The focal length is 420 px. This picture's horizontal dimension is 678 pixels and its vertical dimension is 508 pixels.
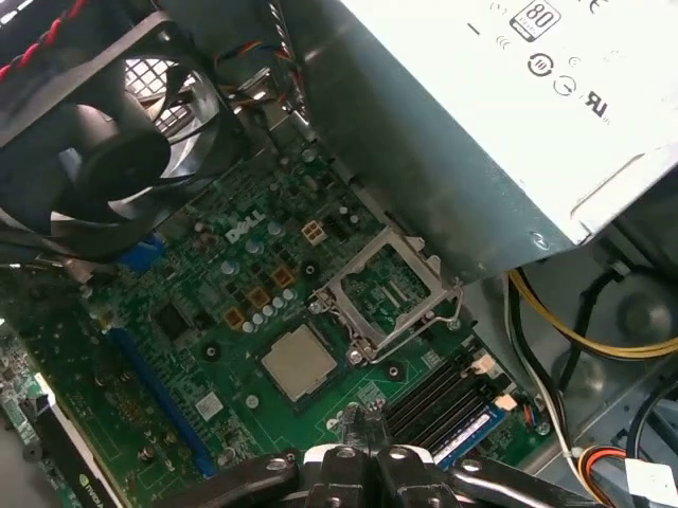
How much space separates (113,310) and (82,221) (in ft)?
0.28

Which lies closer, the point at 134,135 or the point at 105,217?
the point at 134,135

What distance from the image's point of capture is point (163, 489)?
188 mm

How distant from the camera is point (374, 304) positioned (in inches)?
9.59

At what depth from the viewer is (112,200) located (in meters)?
0.17

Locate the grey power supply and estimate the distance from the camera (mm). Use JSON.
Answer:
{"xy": [476, 127], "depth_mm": 108}

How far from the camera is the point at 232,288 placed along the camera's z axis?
0.822ft

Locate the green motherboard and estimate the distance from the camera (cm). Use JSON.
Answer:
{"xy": [201, 316], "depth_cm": 24.9}

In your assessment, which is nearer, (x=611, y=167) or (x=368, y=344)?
(x=611, y=167)

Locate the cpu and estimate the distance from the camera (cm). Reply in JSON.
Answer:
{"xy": [299, 360], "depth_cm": 23.5}

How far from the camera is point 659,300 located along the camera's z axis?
0.24m

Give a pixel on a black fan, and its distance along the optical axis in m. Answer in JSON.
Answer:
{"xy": [101, 138], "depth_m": 0.144}

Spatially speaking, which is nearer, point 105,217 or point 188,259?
point 105,217

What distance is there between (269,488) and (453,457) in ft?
0.48

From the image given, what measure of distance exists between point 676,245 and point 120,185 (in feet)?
0.88

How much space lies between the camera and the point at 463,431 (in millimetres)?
213

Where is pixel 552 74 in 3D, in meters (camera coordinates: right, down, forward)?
(0.056, -0.048, 0.108)

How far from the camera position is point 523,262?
0.445 ft

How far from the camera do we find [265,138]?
9.20 inches

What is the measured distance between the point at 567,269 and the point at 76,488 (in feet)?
0.89

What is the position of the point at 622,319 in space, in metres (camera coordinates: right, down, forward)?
(0.167, 0.035, 0.243)
